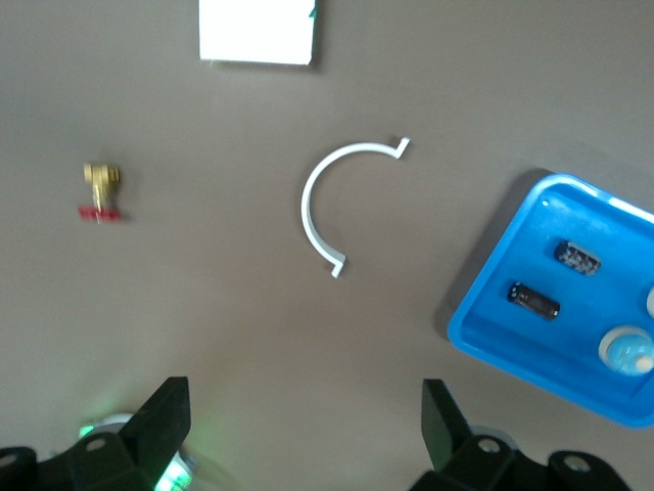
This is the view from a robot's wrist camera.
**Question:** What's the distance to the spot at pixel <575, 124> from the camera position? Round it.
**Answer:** 48 cm

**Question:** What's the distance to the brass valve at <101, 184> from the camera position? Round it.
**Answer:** 54 cm

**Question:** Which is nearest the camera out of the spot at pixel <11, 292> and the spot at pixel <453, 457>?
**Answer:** The spot at pixel <453, 457>

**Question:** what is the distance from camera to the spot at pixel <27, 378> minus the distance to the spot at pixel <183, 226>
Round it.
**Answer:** 10 cm

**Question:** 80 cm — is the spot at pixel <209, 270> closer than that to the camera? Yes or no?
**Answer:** Yes

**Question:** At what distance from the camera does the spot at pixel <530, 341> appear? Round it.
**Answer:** 56 cm

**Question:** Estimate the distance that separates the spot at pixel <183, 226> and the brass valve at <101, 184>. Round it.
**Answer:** 12 cm

